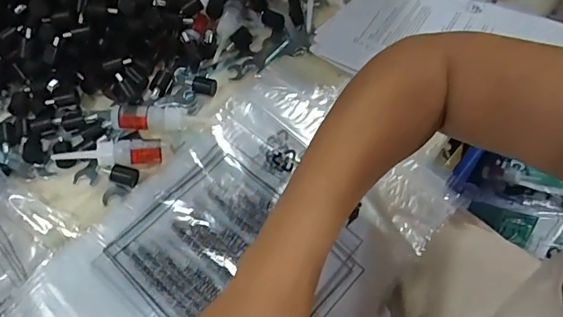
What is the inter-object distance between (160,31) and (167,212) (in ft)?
0.730

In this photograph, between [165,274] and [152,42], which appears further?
[152,42]

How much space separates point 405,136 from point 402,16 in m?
0.319

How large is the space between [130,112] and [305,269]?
1.022 ft

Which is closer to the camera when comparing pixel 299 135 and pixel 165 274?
pixel 165 274

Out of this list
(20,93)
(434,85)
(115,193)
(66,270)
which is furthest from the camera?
(20,93)

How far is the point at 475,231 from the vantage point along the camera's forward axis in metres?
0.543

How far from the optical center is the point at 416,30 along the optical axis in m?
0.579

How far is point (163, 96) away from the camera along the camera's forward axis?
1.731 feet

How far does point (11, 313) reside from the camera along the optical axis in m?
0.415

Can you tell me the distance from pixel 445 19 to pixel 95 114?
0.431m

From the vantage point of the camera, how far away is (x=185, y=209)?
18.04 inches

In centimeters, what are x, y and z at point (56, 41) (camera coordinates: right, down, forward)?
(-25.1, -13.0, 52.3)

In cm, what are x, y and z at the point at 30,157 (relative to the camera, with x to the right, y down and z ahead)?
(-26.5, -0.1, 49.3)

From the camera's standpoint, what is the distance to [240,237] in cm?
44.4

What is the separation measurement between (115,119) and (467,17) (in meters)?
0.433

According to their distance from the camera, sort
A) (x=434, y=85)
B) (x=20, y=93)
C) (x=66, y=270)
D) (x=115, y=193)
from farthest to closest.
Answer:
(x=20, y=93), (x=115, y=193), (x=66, y=270), (x=434, y=85)

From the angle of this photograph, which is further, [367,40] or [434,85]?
[367,40]

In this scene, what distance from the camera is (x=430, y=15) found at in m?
0.585

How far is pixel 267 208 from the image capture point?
45.9 cm

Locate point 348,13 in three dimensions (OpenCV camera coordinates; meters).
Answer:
(0.083, -0.181, 0.586)

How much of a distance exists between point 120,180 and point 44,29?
0.205 meters

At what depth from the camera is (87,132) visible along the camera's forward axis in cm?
50.3
